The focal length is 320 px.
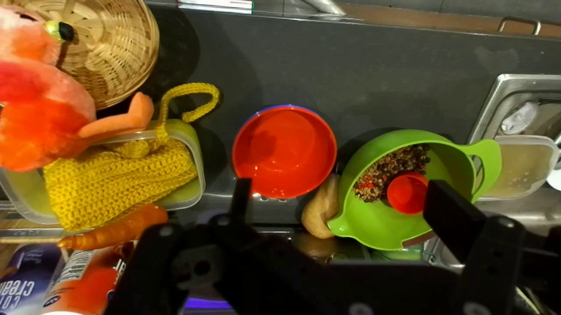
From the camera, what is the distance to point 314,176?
0.46 metres

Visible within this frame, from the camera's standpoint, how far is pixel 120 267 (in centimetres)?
42.5

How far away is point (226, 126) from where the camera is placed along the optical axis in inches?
17.98

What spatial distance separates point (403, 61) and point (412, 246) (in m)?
0.28

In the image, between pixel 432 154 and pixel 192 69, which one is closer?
pixel 192 69

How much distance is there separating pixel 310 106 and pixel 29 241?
17.74 inches

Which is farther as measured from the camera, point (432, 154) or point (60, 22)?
point (432, 154)

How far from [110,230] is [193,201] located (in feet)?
0.38

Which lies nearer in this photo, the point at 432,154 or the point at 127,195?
the point at 127,195

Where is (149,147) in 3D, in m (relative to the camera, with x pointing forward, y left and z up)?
(0.402, 0.165, 0.013)

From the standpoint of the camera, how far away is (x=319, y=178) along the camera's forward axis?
0.45 meters

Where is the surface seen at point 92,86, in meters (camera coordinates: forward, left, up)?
(0.388, 0.227, 0.086)

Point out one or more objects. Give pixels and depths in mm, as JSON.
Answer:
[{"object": "carrot", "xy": [118, 225], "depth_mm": 351}, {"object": "red bowl", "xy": [285, 150], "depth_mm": 475}, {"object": "green bowl", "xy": [363, 153], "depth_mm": 428}, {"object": "tan gourd", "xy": [322, 214], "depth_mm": 478}]

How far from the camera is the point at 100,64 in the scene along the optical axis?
0.39 m

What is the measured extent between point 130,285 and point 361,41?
15.79 inches

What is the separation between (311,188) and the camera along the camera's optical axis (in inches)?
17.99

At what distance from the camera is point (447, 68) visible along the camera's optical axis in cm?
43.6

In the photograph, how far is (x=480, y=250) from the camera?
0.305 ft
